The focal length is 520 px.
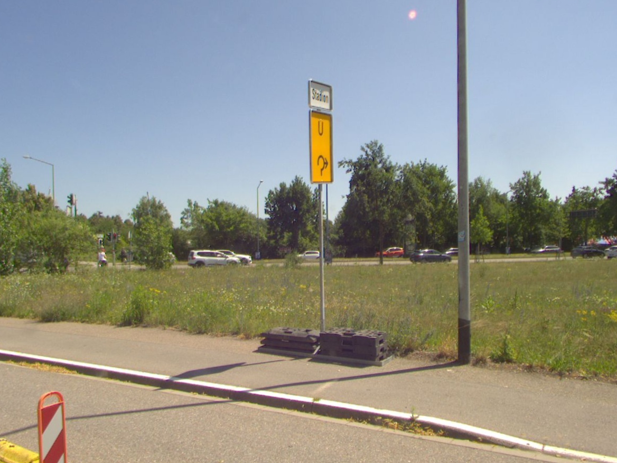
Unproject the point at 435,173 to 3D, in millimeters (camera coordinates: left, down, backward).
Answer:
(-17817, -7864, -74053)

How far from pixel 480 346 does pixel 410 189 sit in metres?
39.6

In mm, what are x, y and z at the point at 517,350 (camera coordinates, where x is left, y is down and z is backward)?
(-2677, 1471, -6698)

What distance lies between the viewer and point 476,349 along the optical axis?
6.92 m

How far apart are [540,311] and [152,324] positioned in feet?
25.8

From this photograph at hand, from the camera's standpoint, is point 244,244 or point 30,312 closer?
point 30,312

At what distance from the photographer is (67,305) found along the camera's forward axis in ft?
35.1

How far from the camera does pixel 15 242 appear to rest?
2417 cm

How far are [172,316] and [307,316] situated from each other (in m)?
2.51

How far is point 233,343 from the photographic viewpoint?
25.8 ft

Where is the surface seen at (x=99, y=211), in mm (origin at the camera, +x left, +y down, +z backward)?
(23966, -2234, -58734)

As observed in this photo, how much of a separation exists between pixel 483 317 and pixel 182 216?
211 ft

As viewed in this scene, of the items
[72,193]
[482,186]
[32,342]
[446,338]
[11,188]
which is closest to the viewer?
[446,338]

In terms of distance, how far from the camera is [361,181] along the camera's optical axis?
155ft

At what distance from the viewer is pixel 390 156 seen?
4740 cm

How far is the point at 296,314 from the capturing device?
8.88 meters

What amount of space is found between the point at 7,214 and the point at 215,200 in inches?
1687

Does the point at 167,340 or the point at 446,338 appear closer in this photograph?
the point at 446,338

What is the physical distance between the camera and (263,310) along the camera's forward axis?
963cm

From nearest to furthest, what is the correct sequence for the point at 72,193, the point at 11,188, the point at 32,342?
the point at 32,342 < the point at 11,188 < the point at 72,193

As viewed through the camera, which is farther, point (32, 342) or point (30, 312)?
point (30, 312)

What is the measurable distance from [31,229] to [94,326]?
1787cm

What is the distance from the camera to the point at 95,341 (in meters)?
8.13
